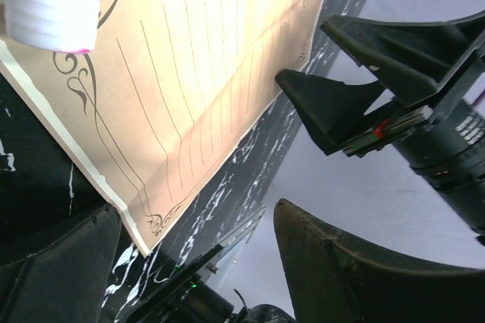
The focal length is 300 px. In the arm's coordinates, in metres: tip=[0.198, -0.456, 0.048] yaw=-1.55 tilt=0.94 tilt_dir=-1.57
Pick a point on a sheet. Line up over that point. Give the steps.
Sheet: pixel (149, 105)
Going straight down, the gripper lands at: (149, 175)
Error right in the image: about 0.009 m
Error up in the image: about 0.041 m
Image right, in the arm's axes = (cos(yaw), sin(yaw)) = (cos(-1.55), sin(-1.55)) = (0.021, -1.000)
Image up, in the arm's axes = (-sin(yaw), cos(yaw)) = (1.000, 0.021)
Move = error right * image right + error up * image up = 0.009 * (0.021, -1.000) + 0.041 * (1.000, 0.021) = (0.041, -0.008) m
Target = tip + move = (0.198, -0.456) + (0.041, -0.008) = (0.239, -0.464) m
Distance to move = sqrt(0.041^2 + (-0.008)^2) = 0.042 m
Lined up already (within 0.02 m)? 0.042 >= 0.02, so no
